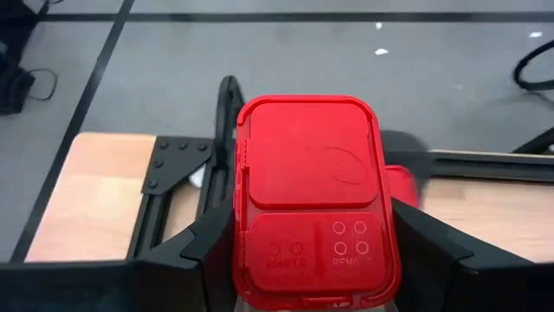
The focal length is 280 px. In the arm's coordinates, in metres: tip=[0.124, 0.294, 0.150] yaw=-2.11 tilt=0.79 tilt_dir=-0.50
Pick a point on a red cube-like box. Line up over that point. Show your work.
Red cube-like box: pixel (312, 191)
Spot straight below the gripper: (305, 207)
Error right in the image ≈ 0.002 m
Error up in the image ≈ -0.003 m
Image right, in the arm's axes = (cos(yaw), sin(yaw)) = (cos(-2.11), sin(-2.11)) = (-0.513, -0.858)
Image up, in the arm's axes = (-sin(yaw), cos(yaw)) = (0.858, -0.513)
Move = error right · image right + error up · image up = 0.002 · (-0.513, -0.858) + (-0.003) · (0.858, -0.513) = (-0.004, 0.000) m
Target = tip + move = (0.124, 0.294) + (-0.004, 0.000) = (0.120, 0.294) m
Distance to move = √((-0.004)² + 0.000²) = 0.004 m
Lined up before the move (within 0.02 m)? 0.004 < 0.02, so yes
